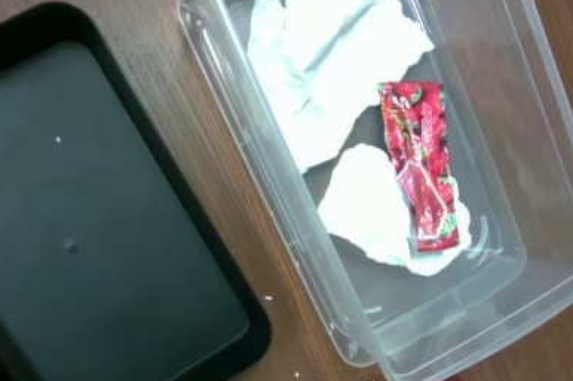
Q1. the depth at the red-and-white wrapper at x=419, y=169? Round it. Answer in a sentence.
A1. The depth of the red-and-white wrapper at x=419, y=169 is 37cm.

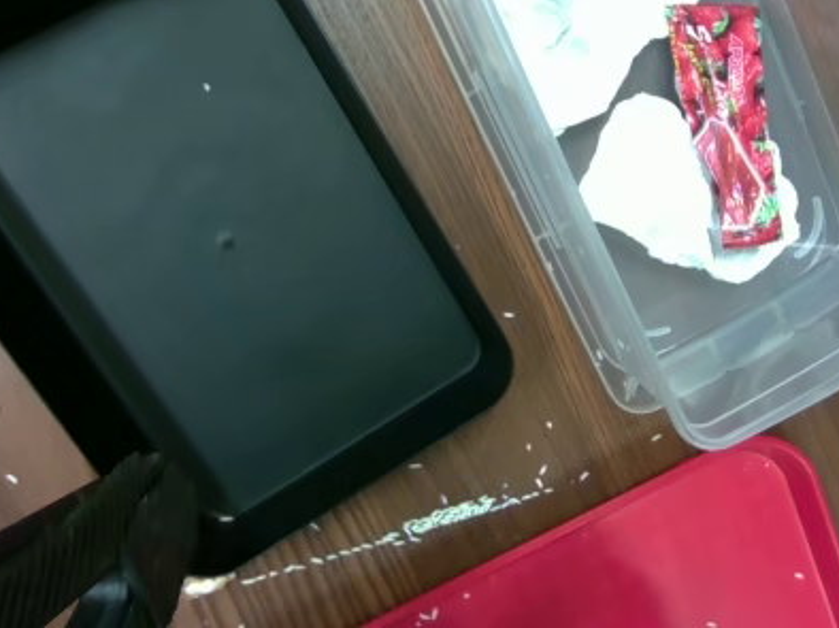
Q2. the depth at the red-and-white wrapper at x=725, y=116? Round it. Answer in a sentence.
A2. The depth of the red-and-white wrapper at x=725, y=116 is 37cm.

